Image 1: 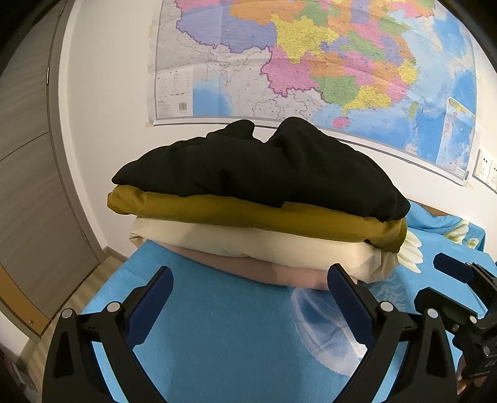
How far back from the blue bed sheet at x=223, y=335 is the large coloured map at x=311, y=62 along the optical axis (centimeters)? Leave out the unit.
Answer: 14.0
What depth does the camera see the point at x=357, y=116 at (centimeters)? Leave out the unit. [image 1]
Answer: 34.6
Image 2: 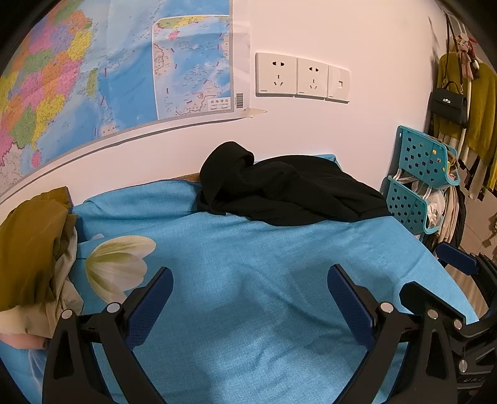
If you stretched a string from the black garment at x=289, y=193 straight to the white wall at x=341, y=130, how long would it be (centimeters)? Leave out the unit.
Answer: 30.9
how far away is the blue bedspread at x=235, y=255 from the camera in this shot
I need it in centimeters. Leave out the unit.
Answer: 25.3
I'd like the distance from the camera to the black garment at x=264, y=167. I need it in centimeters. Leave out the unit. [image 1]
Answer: 20.9
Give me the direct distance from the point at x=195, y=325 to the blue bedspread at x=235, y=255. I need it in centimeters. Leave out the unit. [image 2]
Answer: 10.9
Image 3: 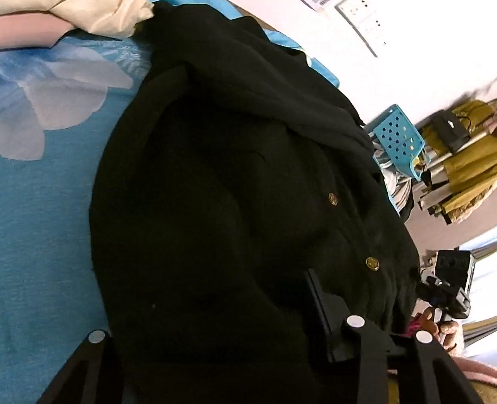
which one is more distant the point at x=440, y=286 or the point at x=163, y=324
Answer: point at x=440, y=286
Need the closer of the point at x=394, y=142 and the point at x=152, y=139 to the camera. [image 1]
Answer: point at x=394, y=142
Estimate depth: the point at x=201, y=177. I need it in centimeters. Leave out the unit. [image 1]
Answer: 22.3
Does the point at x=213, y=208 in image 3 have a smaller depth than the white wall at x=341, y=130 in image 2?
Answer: Yes.
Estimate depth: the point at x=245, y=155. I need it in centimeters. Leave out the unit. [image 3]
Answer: 15.0
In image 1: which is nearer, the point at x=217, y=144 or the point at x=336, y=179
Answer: point at x=336, y=179
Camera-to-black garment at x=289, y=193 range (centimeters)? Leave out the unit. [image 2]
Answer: 30.1
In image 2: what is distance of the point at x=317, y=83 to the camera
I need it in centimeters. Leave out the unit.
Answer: 35.1
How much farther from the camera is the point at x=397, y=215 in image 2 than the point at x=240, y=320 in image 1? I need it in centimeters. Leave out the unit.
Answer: 39.7
